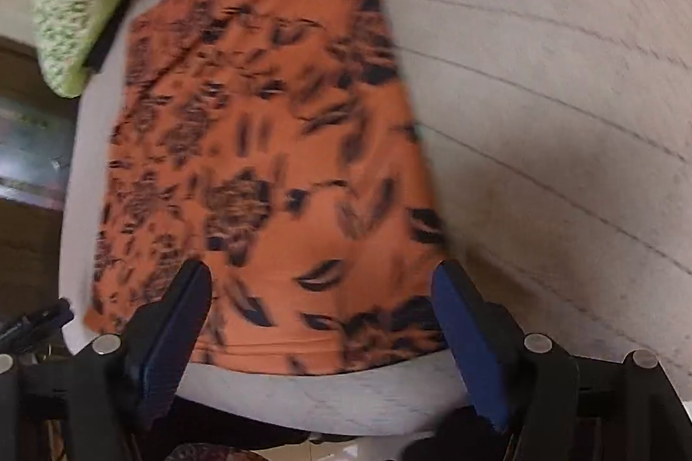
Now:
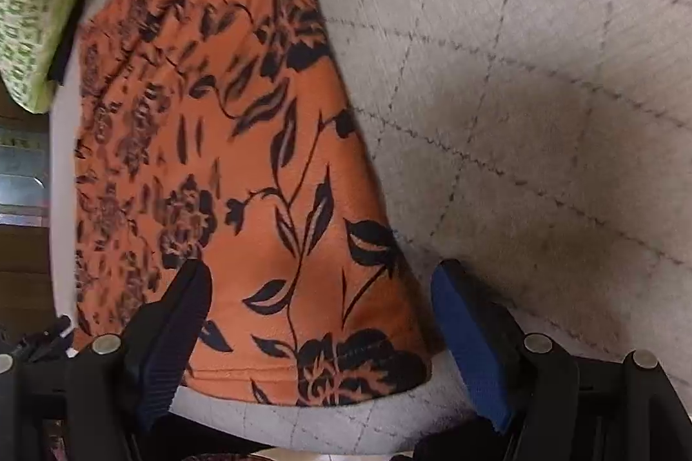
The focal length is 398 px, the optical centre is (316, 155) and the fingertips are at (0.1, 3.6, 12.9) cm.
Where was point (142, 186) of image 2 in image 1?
[189, 174]
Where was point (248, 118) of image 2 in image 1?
[318, 121]
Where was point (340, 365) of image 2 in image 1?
[391, 328]
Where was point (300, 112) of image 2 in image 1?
[370, 120]
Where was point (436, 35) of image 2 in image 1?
[492, 71]
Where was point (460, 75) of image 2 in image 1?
[508, 104]
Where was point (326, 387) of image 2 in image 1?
[373, 350]
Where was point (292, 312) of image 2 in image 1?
[343, 289]
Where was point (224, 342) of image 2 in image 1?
[267, 318]
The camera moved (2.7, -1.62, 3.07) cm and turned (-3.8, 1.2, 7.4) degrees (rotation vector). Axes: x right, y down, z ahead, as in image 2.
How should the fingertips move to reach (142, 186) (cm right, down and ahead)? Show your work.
In image 1: (189, 174)
Lens distortion: too large to triangulate
Depth by eye ≈ 30.1 cm
Right of the camera ≈ -14.2 cm
Down from the camera ≈ 2.5 cm
From the fingertips = (right, down, depth) - fingertips = (-14.2, 2.5, 30.1) - (0.1, 3.6, 12.9) = (-14.3, -1.1, 17.2) cm
Would closing now pinch that exact spot? no
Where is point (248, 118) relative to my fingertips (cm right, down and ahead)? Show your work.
In image 1: (318, 121)
Lens distortion: small
Corrected for the turn = (318, 121) rotated by (3.8, -1.2, -7.4) degrees = (304, 95)
Shift in x = 304 - 248 = 56 px
Pixels from centre = 304 - 316 = -12 px
Depth = (focal length × move right - pixels from centre × move ahead) / shift = (398 × 2.7 - (-12) × 3.07) / 56 = (1074.6 - (-36.84)) / 56 = 1111.44 / 56 = 19.8 cm
Right of the camera = (x - centre x) × depth / focal length = (248 - 316) × 19.8 / 398 = -3.4 cm
Down from the camera = (y - centre y) × depth / focal length = (118 - 155) × 19.8 / 398 = -1.8 cm
From the fingertips = (right, down, depth) - fingertips = (-3.4, -1.8, 19.8) - (0.1, 3.6, 12.9) = (-3.5, -5.4, 6.9) cm
Would closing now pinch that exact spot? no
